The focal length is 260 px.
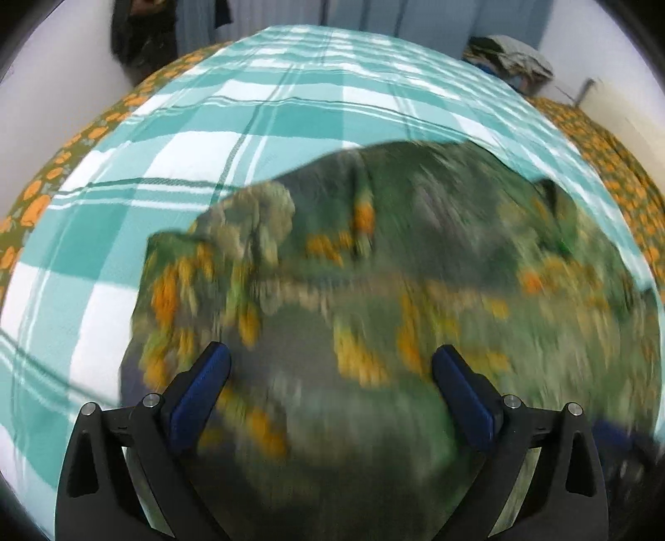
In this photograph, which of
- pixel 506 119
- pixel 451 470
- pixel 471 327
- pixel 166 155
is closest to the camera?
pixel 451 470

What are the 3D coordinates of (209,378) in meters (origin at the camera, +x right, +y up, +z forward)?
(-0.045, -0.038, 0.081)

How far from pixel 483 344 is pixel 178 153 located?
0.889ft

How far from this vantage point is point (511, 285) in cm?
12.2

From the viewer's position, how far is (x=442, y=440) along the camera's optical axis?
7.9cm

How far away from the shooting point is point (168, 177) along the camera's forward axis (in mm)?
170

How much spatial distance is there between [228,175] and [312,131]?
96mm

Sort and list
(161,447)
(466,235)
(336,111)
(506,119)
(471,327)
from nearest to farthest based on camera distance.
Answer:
(161,447) → (471,327) → (466,235) → (336,111) → (506,119)

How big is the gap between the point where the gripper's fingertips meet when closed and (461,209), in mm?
108

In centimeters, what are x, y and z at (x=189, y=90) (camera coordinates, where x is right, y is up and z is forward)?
(-21.9, 28.8, 27.4)

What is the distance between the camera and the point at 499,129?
34.9 cm

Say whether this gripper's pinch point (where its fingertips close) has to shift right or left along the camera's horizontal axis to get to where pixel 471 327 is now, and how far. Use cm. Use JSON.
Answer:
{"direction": "right", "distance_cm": 6.8}

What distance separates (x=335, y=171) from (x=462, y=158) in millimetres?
107

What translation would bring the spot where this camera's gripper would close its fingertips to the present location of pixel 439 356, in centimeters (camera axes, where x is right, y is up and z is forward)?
(4.6, 0.0, -3.3)

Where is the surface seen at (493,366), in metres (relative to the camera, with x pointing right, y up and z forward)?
(0.077, -0.043, 0.097)

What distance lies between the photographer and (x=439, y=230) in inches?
4.90

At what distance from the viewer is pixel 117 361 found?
102 millimetres

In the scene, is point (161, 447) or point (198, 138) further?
point (198, 138)

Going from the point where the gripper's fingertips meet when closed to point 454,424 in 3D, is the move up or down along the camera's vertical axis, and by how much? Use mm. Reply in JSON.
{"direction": "down", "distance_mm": 26}

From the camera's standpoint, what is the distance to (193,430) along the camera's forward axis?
0.215 feet

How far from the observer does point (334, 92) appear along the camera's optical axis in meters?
0.286

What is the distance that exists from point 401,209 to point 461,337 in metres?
0.070

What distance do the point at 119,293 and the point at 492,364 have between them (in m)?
0.213

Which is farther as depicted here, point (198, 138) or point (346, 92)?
point (346, 92)

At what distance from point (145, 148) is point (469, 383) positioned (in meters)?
0.317

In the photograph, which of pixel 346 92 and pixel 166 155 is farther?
pixel 346 92

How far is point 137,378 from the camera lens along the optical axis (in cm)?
8.9
